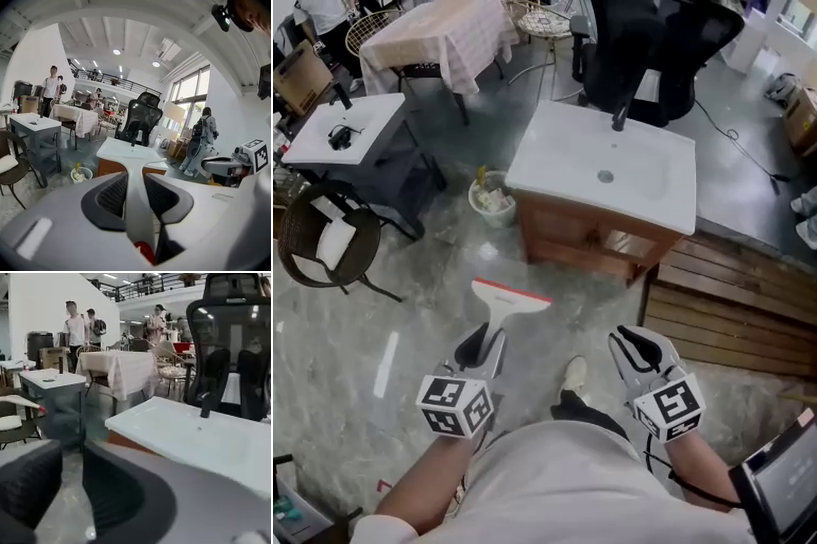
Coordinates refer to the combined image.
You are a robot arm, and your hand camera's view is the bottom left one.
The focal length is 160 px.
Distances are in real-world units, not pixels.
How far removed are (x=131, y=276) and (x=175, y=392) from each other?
20.750ft

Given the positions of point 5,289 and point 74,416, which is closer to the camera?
point 74,416

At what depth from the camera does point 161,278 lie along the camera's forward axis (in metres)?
5.465

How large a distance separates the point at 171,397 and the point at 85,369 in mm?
1334

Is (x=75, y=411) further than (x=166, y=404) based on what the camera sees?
Yes

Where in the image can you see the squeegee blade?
[15, 402]

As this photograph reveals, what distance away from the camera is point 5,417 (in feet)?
3.782

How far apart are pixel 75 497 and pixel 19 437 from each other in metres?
0.644

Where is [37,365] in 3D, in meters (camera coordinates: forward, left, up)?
(2.708, 1.956, 0.830)

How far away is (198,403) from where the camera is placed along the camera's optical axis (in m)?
1.024

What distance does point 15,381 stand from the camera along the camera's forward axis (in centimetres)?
214.0

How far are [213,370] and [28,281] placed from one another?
3.565m

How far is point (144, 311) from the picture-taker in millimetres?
6254

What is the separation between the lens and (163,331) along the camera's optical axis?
3542 mm

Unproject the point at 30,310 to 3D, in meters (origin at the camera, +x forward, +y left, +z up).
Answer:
(2.261, 2.015, 1.947)

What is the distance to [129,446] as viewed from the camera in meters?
0.653

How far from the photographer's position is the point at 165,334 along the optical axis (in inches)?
140.66

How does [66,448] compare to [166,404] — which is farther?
[66,448]
